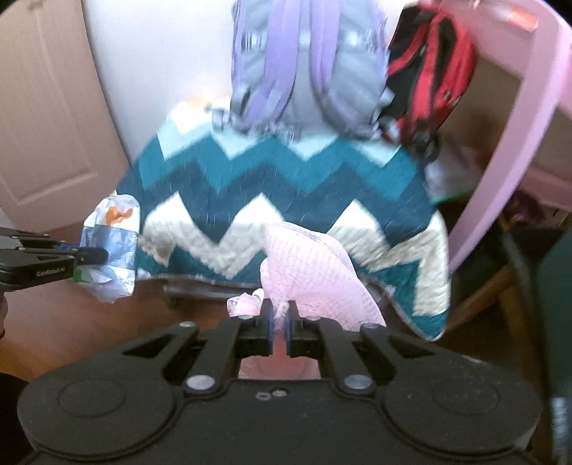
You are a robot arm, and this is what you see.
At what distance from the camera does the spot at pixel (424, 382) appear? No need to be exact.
About 5 cm
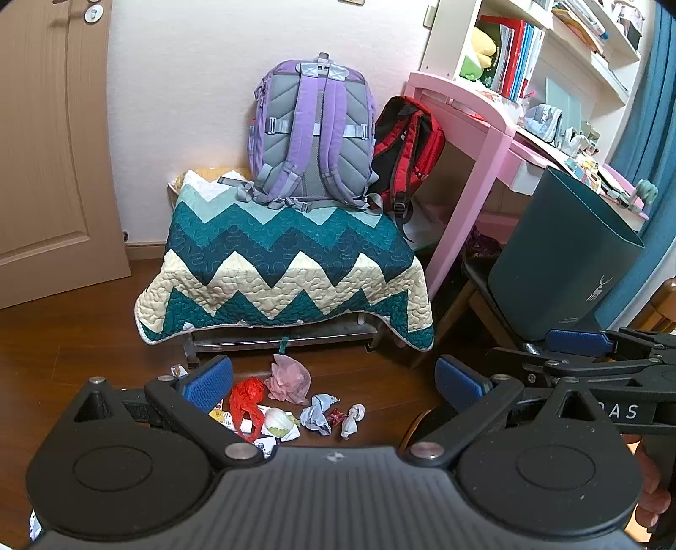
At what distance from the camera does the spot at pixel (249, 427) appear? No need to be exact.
About 69 cm
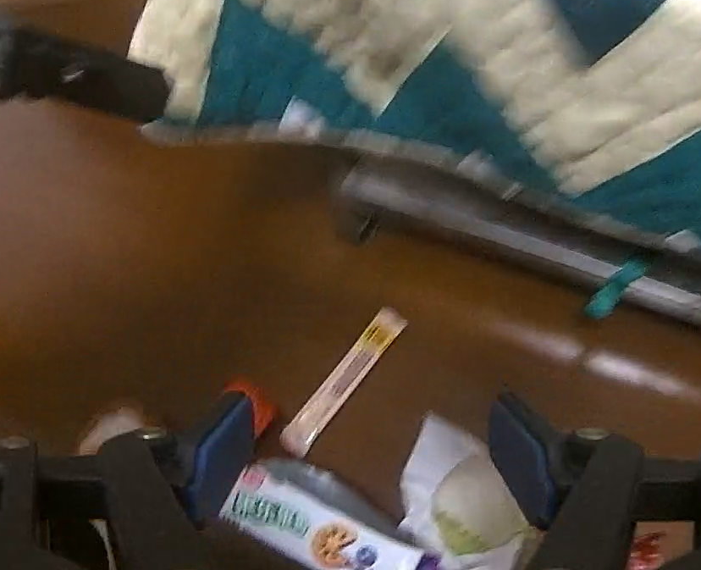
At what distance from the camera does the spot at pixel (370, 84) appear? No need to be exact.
About 38 cm
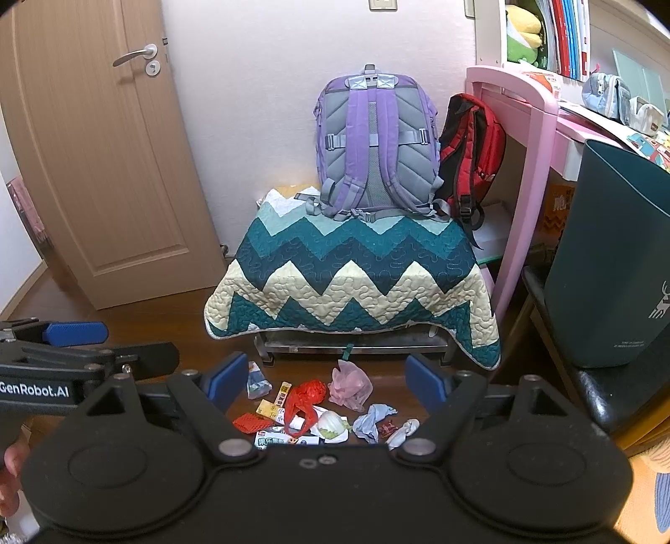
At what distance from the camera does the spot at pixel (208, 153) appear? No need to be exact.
About 99 cm
